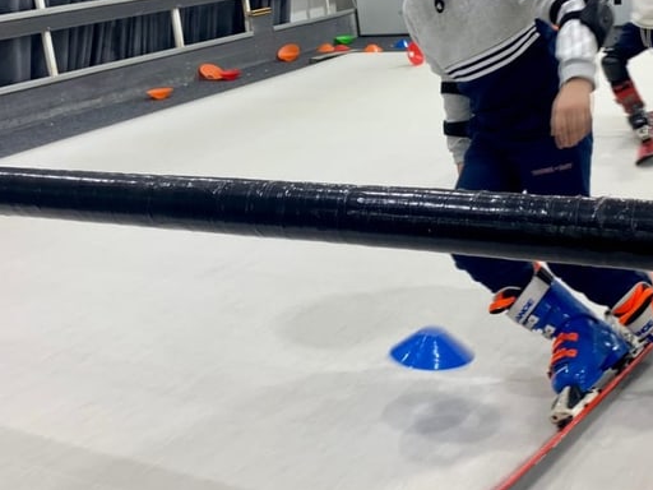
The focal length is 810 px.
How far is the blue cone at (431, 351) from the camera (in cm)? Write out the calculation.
Opposite edges: (388, 353), (473, 353)
Physical size ≈ 22.7 cm
Size in the image = 473 - 388 = 85 px
Distance = focal length * physical size / size in the image = 810 * 22.7 / 85 = 216.3 cm
